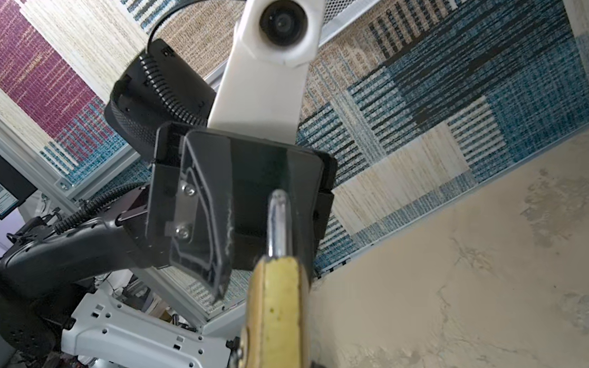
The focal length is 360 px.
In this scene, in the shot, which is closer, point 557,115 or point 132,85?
point 132,85

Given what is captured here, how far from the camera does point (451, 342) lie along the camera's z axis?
45.8 cm

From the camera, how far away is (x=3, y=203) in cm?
76.0

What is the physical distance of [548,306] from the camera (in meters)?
0.422

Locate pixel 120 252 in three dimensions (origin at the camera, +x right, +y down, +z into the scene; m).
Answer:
(-0.158, 0.058, 0.312)

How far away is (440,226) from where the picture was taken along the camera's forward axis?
60.7cm

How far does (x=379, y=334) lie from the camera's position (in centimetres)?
53.0

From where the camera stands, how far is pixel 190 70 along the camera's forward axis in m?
0.258

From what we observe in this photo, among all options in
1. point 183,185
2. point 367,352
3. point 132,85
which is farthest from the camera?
point 367,352

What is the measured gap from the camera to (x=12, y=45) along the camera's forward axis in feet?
1.838

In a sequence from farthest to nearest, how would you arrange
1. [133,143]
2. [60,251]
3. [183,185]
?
[60,251] > [133,143] > [183,185]

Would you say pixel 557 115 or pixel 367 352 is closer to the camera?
pixel 367 352

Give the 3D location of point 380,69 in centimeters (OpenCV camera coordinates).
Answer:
(14.0, -17.6, 59.9)

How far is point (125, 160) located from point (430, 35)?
1.839 feet

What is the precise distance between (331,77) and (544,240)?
1.224ft

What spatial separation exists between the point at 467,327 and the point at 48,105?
73.4cm

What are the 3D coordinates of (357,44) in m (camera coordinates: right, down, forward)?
(0.099, -0.209, 0.580)

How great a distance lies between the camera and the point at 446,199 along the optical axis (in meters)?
0.708

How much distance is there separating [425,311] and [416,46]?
38.0 centimetres

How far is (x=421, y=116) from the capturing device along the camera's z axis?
2.084ft

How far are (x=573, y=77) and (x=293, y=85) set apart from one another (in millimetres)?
622

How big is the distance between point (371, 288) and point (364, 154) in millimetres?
224

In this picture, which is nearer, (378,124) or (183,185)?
(183,185)
